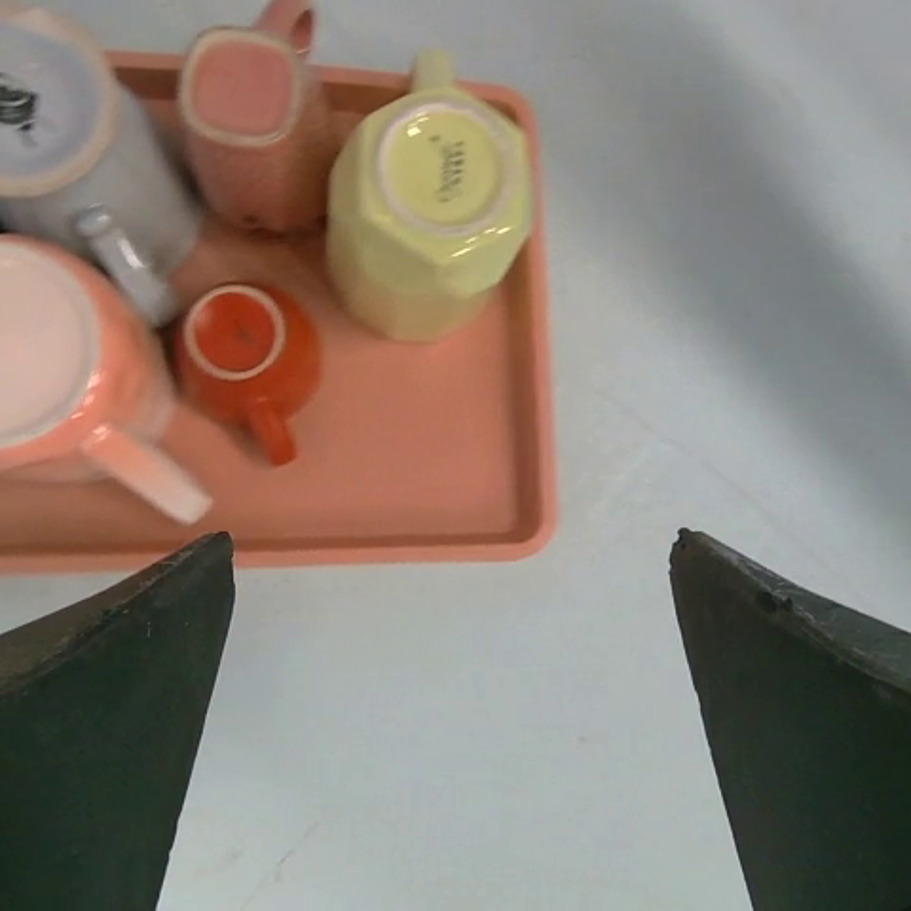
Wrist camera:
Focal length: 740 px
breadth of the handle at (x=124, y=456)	1.7 centimeters.
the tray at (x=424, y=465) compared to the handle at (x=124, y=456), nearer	The handle.
